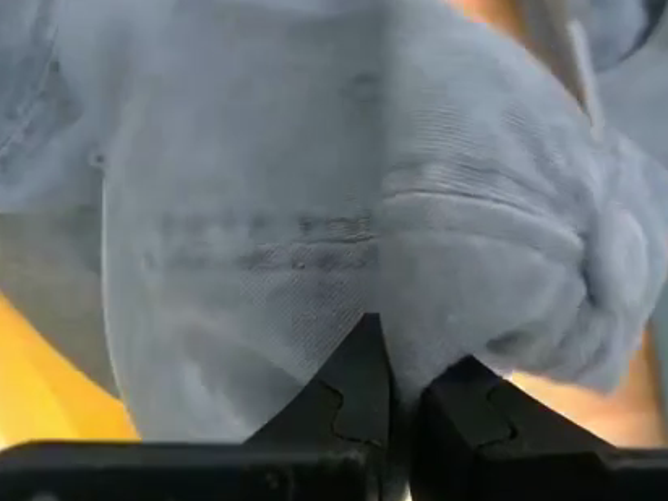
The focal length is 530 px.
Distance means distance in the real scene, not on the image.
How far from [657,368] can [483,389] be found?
0.406 meters

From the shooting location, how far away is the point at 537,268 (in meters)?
0.088

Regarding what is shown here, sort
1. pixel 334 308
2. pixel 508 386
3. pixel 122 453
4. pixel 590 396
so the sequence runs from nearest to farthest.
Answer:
pixel 122 453 → pixel 508 386 → pixel 334 308 → pixel 590 396

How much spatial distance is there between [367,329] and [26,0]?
145 millimetres

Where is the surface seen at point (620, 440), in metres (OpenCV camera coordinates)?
(0.217, 0.144, 0.402)

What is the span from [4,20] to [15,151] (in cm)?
3.9

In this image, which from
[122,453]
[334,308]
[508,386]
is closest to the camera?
[122,453]

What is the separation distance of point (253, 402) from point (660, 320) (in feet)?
1.270

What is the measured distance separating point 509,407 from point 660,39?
17.70 inches

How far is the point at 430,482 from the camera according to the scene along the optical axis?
67 mm

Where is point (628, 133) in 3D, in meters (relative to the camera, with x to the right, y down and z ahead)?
(0.227, -0.090, 0.407)

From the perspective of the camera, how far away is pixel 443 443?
62 millimetres

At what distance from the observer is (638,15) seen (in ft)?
1.350

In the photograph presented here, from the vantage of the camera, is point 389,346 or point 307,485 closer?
point 307,485

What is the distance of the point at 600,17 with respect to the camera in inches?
15.72

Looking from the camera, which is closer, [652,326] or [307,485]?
[307,485]

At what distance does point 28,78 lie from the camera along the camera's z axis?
0.155m

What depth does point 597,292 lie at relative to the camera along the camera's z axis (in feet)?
0.314

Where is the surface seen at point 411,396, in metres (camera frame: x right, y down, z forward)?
(0.011, 0.021, 0.074)

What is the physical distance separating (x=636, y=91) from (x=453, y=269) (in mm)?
410

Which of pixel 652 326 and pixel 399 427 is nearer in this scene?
pixel 399 427

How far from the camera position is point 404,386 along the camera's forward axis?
0.076m

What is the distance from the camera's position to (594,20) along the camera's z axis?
1.302 feet
